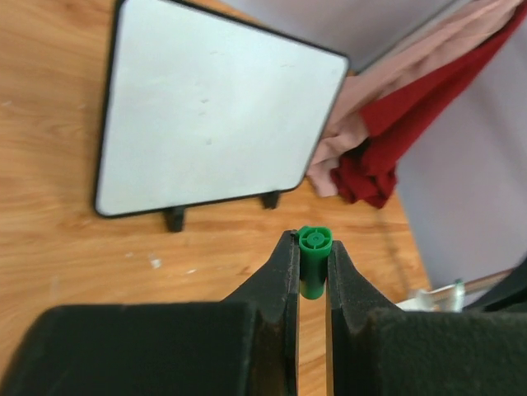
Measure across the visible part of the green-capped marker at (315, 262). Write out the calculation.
Actual size: about 2.6 cm
Opposite edges: (315, 227), (315, 299)
Apparent size = 299 - 227 = 72 px
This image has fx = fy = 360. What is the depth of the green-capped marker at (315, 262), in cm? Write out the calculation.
Distance = focal length * actual size / apparent size = 360 * 2.6 / 72 = 13.0 cm
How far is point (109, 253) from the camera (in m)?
0.351
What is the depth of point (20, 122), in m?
0.337
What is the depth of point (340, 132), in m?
0.606
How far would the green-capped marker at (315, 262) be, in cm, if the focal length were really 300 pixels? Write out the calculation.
Distance = focal length * actual size / apparent size = 300 * 2.6 / 72 = 10.8 cm
